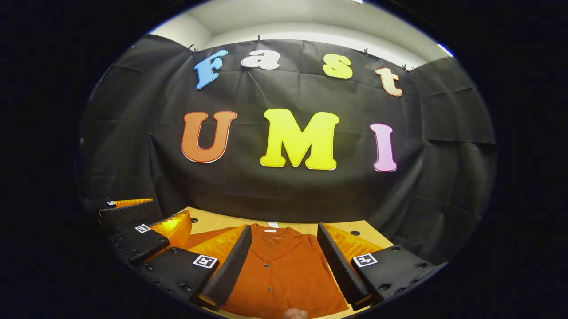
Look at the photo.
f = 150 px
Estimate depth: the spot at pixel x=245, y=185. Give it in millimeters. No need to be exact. 640 millimeters
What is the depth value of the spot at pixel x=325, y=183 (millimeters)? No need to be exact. 660 millimeters
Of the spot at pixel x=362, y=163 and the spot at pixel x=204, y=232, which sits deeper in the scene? the spot at pixel x=362, y=163
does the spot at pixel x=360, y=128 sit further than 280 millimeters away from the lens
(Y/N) Y
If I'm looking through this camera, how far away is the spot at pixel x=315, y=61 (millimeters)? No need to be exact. 672 millimeters
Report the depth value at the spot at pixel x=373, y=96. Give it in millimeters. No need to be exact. 703 millimeters
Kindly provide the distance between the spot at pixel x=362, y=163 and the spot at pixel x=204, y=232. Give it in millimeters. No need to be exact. 881 millimeters
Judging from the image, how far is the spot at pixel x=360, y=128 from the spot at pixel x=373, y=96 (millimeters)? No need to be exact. 322 millimeters
